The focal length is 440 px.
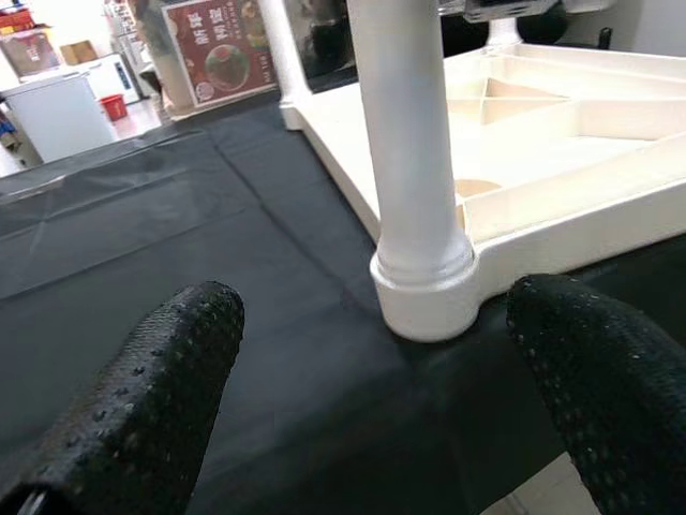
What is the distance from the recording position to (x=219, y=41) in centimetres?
69.2

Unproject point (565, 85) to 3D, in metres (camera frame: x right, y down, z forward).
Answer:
(0.193, -0.151, 0.380)

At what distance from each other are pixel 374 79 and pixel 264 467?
149 millimetres

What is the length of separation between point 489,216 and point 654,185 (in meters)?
0.086

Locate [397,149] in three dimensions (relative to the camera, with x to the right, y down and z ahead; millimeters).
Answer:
(18, -38, 156)

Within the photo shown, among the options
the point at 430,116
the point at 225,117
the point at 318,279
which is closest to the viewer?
the point at 430,116

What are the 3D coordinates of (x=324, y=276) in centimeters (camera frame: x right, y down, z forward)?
(-1.3, 1.2, 26.7)

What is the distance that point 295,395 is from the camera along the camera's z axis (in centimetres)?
19.4

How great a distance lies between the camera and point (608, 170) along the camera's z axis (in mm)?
207

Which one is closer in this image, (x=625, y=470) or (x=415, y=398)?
(x=625, y=470)

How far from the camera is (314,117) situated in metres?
0.502

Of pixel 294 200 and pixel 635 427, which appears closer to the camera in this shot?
pixel 635 427

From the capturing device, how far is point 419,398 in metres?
0.183

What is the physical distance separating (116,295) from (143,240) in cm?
7.9

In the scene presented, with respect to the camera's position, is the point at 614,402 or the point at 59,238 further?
the point at 59,238

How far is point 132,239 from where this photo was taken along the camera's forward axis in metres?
0.376

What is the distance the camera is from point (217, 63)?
2.317 feet

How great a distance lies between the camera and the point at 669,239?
211 mm

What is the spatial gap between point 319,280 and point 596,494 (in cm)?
20.3

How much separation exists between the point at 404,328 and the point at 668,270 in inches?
5.03

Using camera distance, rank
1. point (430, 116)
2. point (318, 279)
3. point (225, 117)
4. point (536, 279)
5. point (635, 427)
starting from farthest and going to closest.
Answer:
point (225, 117) > point (318, 279) > point (430, 116) > point (536, 279) > point (635, 427)

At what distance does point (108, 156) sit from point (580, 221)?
0.635 meters

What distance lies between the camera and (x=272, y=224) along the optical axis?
1.123 feet
